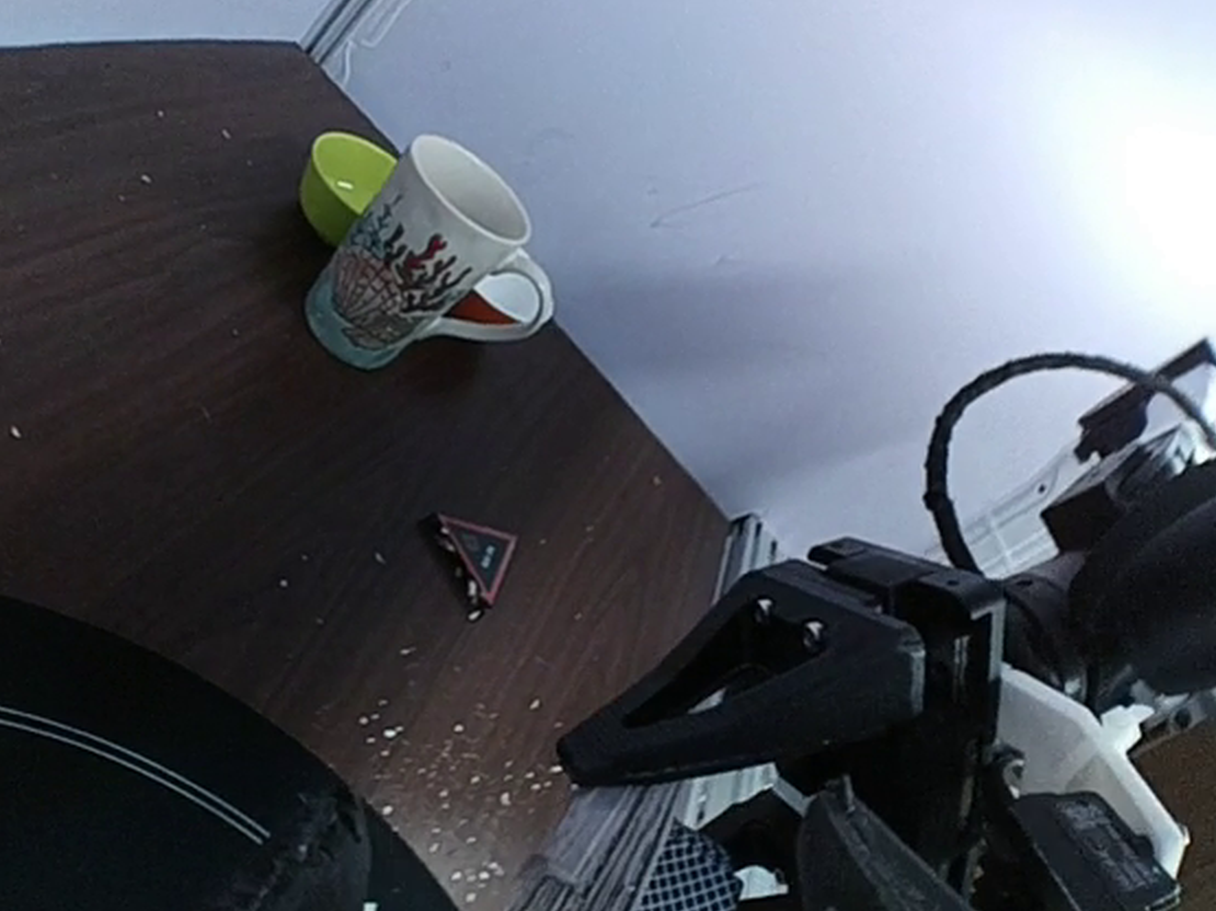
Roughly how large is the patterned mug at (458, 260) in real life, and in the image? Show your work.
True span ≈ 13.9 cm
Edges: (386, 361), (510, 189)
Apparent span = √((510 − 386)² + (361 − 189)²) = 212 px
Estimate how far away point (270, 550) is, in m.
0.347
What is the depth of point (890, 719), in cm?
14.1
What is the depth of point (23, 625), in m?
0.229
